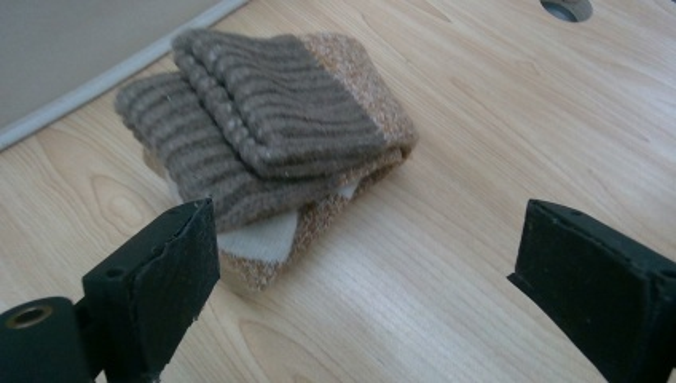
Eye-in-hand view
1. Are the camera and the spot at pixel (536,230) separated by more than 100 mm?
No.
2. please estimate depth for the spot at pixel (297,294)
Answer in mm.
That's 190 mm.
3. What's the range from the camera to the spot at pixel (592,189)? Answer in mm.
About 235 mm from the camera.
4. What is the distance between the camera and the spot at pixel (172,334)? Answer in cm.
7.0 cm from the camera.
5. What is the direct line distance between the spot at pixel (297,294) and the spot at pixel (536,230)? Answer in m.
I get 0.135 m.
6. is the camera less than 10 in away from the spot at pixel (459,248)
Yes.
